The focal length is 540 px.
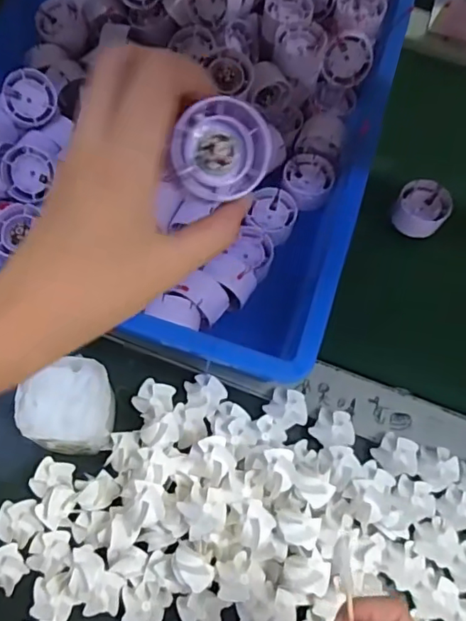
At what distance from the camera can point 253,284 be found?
0.461 metres

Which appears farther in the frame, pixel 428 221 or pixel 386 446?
pixel 428 221

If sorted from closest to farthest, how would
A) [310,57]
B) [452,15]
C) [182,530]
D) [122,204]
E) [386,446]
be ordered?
1. [122,204]
2. [182,530]
3. [386,446]
4. [310,57]
5. [452,15]

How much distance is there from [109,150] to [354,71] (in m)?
0.405

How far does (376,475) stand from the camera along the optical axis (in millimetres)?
420

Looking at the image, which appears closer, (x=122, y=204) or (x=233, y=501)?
(x=122, y=204)

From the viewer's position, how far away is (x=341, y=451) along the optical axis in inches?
16.70

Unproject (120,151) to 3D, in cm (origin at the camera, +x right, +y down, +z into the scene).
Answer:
(-4.6, -6.3, 21.4)

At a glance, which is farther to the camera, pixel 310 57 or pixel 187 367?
pixel 310 57

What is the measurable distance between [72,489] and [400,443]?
10.05 inches

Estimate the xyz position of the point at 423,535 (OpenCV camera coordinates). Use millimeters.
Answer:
(139, 168, 412)

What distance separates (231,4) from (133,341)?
0.328 m

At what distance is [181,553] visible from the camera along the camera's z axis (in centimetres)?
36.8

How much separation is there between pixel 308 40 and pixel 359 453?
0.375 metres

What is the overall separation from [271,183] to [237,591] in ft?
1.136

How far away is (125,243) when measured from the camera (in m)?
0.229

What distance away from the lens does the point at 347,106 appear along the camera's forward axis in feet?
1.851

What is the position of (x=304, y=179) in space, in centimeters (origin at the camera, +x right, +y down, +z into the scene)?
(6.5, -12.2, 52.1)

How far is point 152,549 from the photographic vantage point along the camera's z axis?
15.07 inches

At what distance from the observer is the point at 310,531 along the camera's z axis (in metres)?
0.377

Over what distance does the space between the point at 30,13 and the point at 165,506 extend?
1.556 ft

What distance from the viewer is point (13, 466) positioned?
40.8 centimetres

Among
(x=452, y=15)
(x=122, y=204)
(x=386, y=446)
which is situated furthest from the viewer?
(x=452, y=15)
